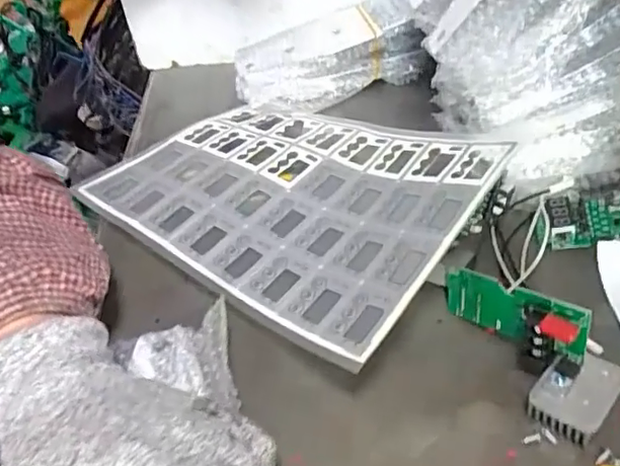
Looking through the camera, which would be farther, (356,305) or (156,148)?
(156,148)

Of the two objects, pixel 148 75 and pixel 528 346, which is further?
pixel 148 75

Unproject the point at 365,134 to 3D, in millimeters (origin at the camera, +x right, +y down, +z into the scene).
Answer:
(41, -73, 443)

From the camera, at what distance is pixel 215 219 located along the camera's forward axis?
1.300 feet

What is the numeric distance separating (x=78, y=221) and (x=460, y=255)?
23.2 cm

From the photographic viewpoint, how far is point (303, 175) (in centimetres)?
42.2

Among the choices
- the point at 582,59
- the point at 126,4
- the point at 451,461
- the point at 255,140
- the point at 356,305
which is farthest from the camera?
the point at 126,4

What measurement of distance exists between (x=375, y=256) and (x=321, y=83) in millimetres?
232

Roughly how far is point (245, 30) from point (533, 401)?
43.2cm

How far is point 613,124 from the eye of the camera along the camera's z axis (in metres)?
0.392

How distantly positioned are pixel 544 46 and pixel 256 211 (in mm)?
209

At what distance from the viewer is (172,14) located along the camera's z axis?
22.52 inches

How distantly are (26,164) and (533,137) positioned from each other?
1.035ft

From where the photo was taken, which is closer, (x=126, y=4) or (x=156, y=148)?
(x=156, y=148)

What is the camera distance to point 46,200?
348 mm

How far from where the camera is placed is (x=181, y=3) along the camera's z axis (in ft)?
1.852

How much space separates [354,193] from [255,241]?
7.3 cm

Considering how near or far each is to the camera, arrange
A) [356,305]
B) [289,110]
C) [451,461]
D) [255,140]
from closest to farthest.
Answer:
1. [451,461]
2. [356,305]
3. [255,140]
4. [289,110]

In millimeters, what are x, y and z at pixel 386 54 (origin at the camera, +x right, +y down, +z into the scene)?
(68, -159, 533)

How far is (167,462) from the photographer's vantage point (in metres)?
0.220

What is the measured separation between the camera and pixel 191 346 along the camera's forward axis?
1.083ft

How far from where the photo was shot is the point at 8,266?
0.289m

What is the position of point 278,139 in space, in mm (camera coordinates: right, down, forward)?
(-25, -72, 461)
